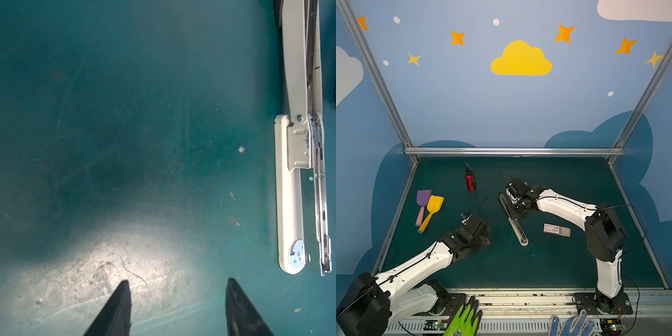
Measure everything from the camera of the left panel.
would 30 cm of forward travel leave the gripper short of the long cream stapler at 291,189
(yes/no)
No
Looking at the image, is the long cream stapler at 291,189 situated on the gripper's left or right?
Right
